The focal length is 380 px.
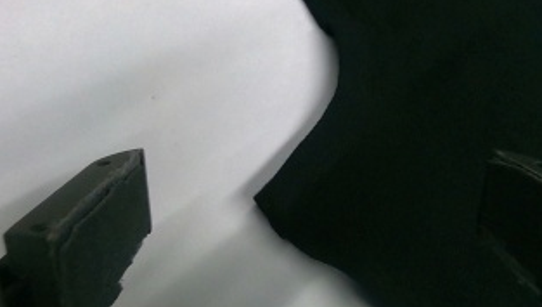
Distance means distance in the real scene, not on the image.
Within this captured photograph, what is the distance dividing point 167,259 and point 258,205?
34mm

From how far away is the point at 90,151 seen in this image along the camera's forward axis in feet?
0.409

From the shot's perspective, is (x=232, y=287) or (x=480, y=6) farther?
(x=480, y=6)

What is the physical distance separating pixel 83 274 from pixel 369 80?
0.132 metres

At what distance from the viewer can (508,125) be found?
17.3cm

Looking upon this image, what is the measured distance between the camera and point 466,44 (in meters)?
0.190

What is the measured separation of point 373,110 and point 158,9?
0.322 feet

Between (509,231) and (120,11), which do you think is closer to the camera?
(509,231)

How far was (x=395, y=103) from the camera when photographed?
0.526 feet

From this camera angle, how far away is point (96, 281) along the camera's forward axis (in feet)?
0.235

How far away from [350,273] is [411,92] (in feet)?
0.281

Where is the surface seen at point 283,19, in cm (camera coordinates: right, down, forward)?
(0.6, -6.1, 16.9)

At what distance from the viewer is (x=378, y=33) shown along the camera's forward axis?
6.91 inches

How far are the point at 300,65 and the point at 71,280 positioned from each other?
12.3cm

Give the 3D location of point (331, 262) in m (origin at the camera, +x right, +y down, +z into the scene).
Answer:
(0.020, 0.037, 0.127)

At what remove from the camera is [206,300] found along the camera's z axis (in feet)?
0.378

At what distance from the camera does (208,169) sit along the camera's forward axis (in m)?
0.132

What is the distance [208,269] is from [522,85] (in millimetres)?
179

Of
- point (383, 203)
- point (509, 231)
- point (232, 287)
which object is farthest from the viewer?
point (383, 203)

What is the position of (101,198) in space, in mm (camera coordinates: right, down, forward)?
(-33, 9, 73)

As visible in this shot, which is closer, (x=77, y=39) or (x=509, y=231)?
(x=509, y=231)

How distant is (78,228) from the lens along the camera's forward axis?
0.065 meters

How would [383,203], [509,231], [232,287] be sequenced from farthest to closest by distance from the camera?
[383,203], [232,287], [509,231]
